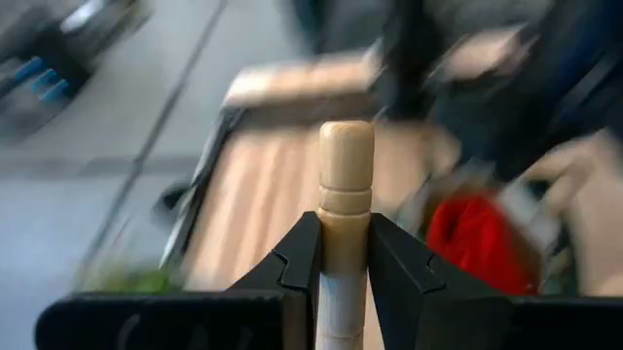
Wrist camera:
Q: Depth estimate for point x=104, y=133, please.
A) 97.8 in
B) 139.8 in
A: A
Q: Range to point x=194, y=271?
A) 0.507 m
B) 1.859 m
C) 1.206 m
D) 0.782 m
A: A
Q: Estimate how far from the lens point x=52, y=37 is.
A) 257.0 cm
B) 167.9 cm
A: A
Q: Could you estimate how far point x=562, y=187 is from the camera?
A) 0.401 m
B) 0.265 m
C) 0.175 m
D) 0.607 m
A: A
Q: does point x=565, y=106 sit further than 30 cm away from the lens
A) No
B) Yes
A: A
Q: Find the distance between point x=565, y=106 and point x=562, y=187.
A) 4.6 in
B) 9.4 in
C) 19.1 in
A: B
